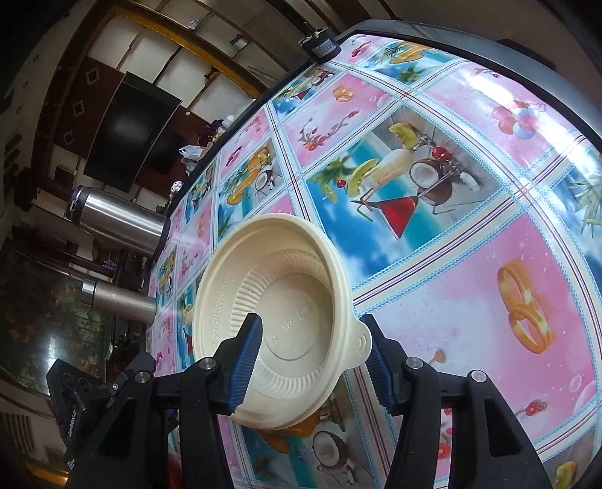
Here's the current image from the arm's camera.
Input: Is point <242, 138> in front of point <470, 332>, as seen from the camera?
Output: no
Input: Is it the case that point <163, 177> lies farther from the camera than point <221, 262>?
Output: yes
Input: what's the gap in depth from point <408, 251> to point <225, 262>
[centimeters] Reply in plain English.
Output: 3.8cm, approximately.
